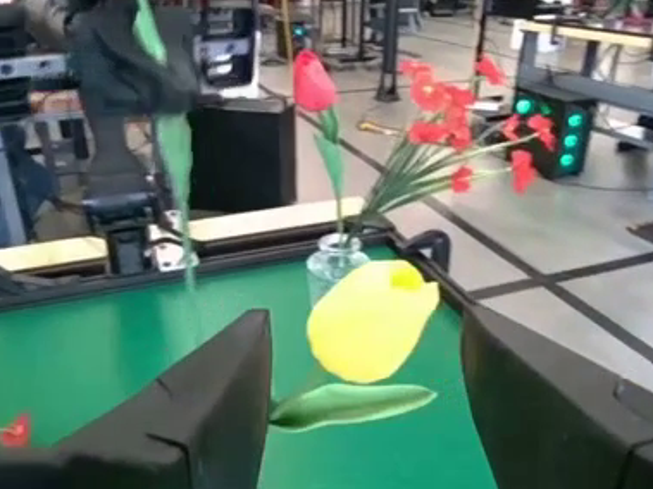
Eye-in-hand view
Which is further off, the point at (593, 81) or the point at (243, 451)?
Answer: the point at (593, 81)
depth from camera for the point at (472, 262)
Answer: ~2.61 m
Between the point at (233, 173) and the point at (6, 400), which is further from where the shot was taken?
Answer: the point at (233, 173)
